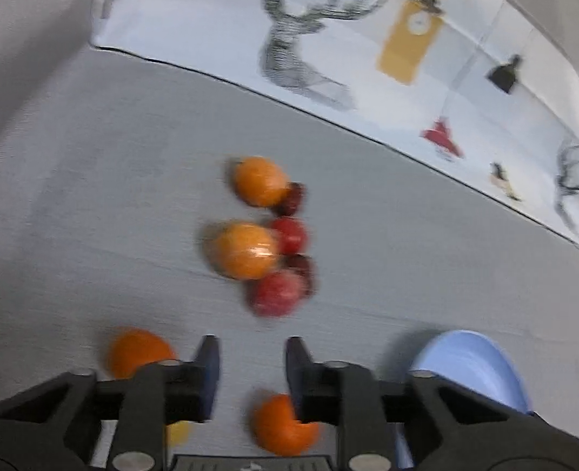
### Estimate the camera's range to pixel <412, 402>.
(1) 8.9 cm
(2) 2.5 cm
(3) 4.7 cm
1

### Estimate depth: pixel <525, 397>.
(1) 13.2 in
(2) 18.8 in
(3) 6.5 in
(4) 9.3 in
1

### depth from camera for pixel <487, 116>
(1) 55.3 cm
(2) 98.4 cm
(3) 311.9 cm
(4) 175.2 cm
1

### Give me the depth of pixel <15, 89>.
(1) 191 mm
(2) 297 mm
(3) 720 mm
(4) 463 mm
1

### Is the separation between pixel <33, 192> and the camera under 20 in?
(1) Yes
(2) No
1

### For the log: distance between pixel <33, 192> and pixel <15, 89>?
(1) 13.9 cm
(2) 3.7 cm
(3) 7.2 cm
3

